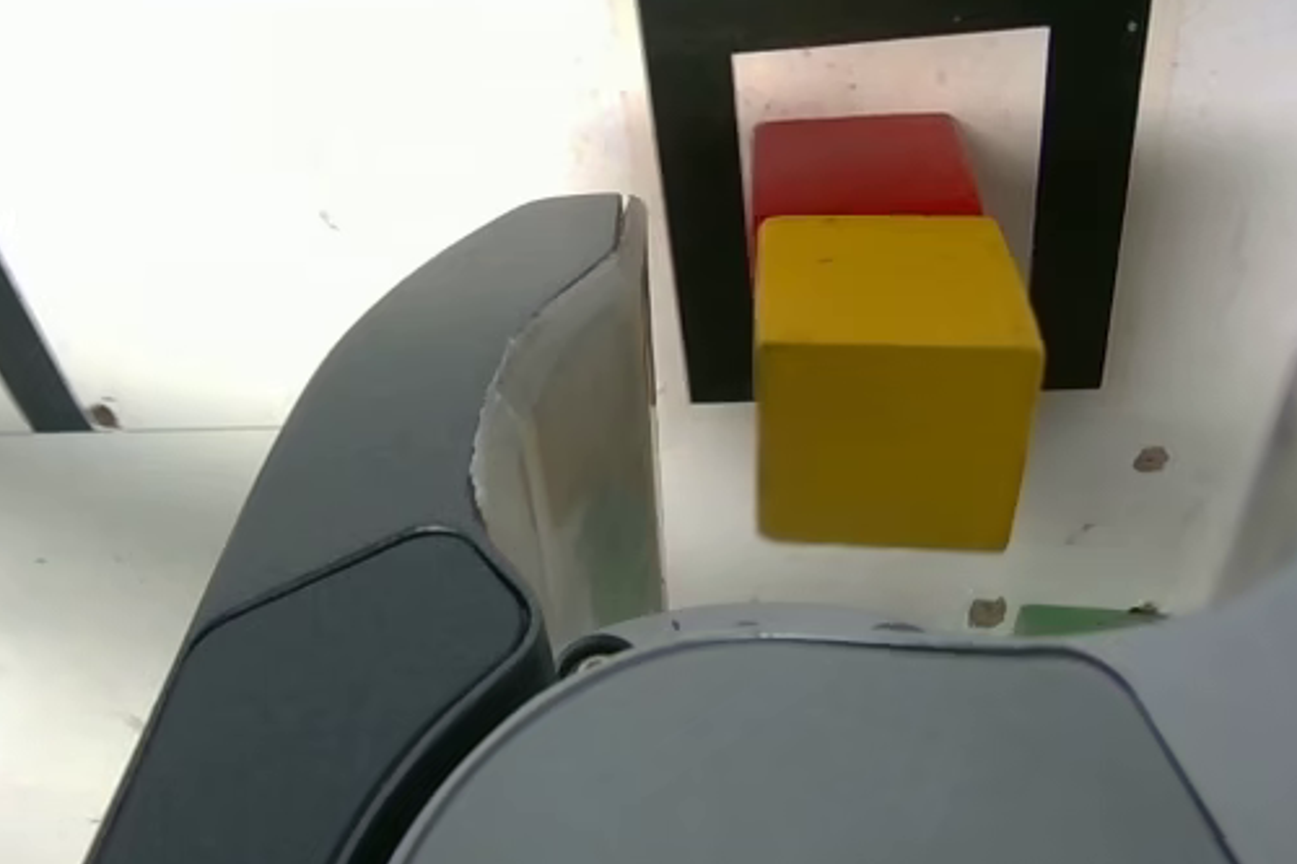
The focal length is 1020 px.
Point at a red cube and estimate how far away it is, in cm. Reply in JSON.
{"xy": [833, 167], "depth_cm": 19.0}
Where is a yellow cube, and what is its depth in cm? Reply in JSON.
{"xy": [896, 330], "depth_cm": 14.4}
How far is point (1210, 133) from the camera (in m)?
0.20
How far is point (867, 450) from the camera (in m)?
0.15
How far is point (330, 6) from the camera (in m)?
0.21
